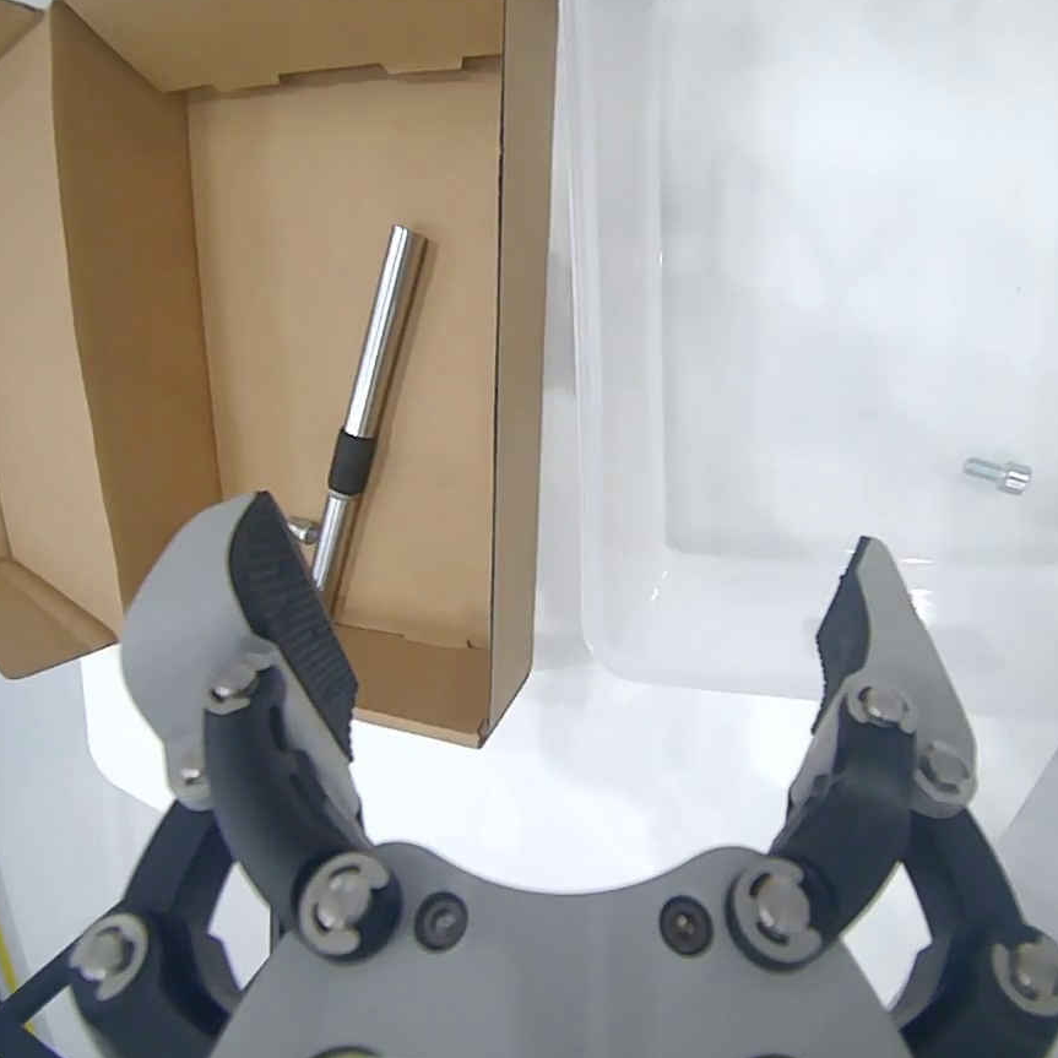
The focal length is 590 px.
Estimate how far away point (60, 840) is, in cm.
160.5
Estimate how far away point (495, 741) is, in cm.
33.3
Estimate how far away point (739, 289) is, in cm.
23.6
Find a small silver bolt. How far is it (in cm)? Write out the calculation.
Position in the image: (997, 477)
Endpoints: (964, 466), (1028, 482)
Span in pixels = sqrt((1028 - 964)^2 + (482 - 466)^2) = 66 px
Physical span: about 2.5 cm
Distance = focal length * physical span / span in pixels = 590 * 2.5 / 66 = 22.3 cm
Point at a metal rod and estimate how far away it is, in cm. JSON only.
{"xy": [374, 392], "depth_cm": 29.4}
